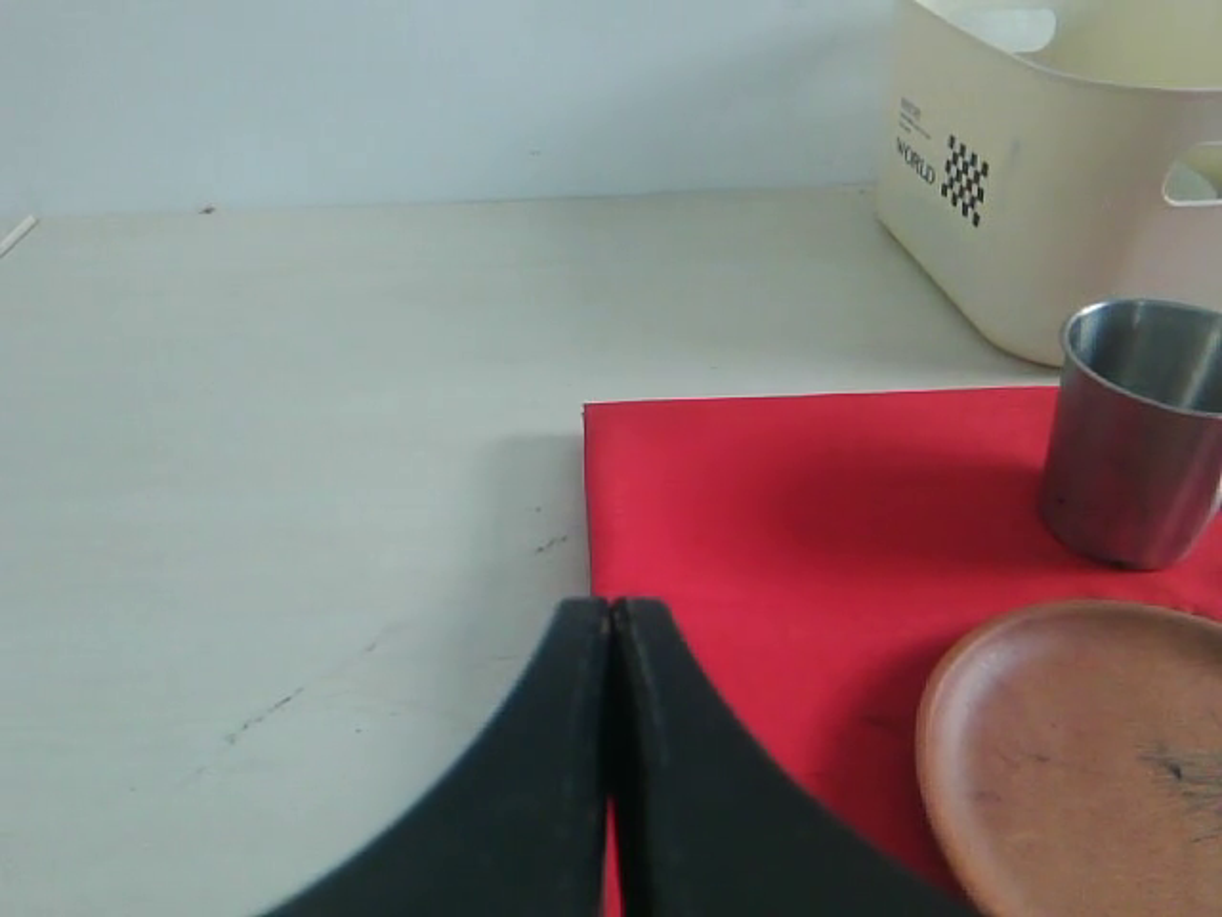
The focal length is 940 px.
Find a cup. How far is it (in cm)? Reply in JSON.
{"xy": [1131, 482], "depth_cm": 32.5}
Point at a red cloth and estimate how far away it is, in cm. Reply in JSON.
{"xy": [825, 539], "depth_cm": 36.4}
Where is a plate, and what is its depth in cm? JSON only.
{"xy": [1072, 721], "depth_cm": 29.2}
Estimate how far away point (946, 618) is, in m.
0.332
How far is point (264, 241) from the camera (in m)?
0.614
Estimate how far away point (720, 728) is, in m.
0.085
